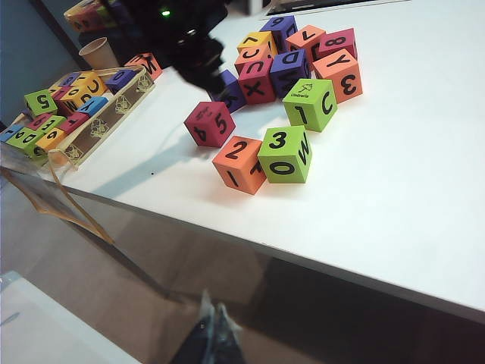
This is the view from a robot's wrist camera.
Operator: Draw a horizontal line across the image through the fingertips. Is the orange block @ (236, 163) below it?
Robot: no
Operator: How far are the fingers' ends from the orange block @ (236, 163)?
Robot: 33.0 centimetres
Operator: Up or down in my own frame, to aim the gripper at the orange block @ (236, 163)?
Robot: down
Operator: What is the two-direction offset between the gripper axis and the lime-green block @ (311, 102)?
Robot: right by 8.5 centimetres / down by 6.7 centimetres
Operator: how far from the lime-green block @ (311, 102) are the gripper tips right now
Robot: 39.2 centimetres
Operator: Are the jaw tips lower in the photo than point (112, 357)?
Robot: no
